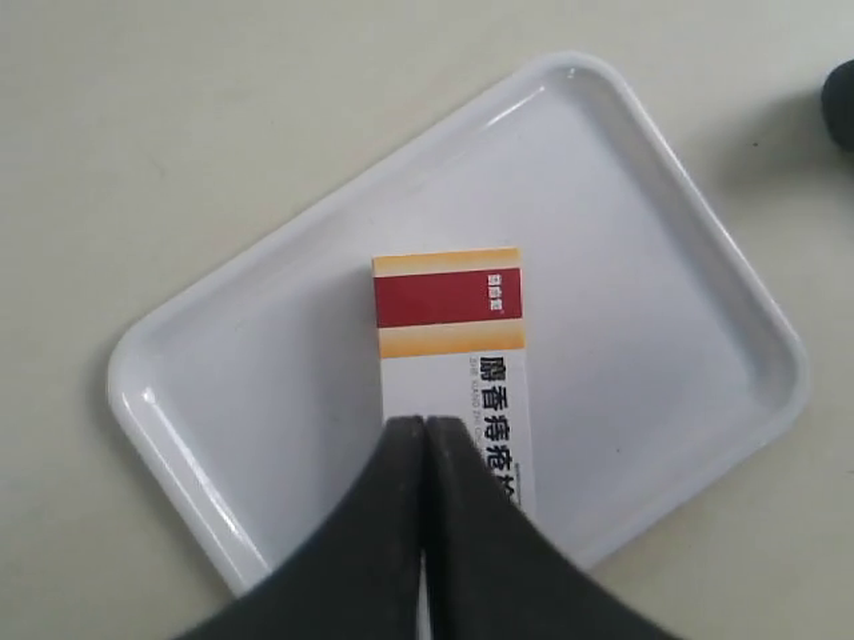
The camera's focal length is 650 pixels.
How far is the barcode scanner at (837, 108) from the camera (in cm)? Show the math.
Actual size ≈ 3.5 cm
Endpoints: (837, 67), (837, 144)
Size in the image = 144 − 67 = 77 px
Depth = focal length × actual size / size in the image = 650 × 3.5 / 77 = 29.5 cm
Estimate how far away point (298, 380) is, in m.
0.287
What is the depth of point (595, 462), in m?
0.291
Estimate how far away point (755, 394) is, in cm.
29.4
